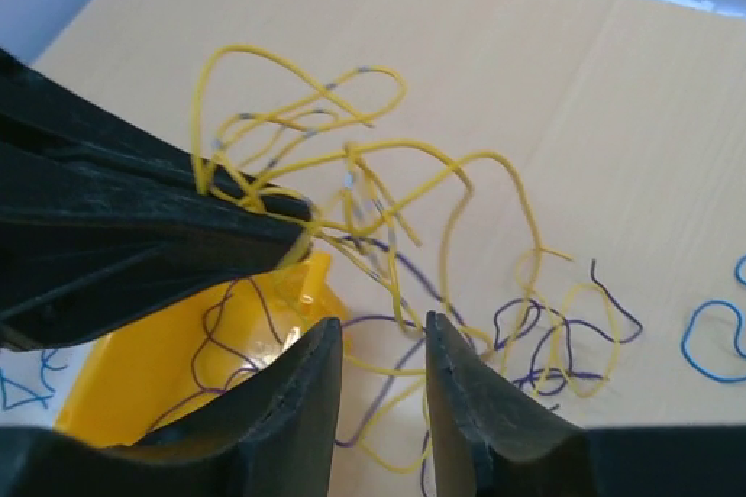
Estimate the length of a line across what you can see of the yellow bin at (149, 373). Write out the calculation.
True size ~ 16.2 cm
Edges: (57, 422), (325, 278)
Size in the image = sqrt((325 - 57)**2 + (422 - 278)**2) = 304 px
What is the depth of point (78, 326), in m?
0.160
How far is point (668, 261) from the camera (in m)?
0.356
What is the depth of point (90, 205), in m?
0.125
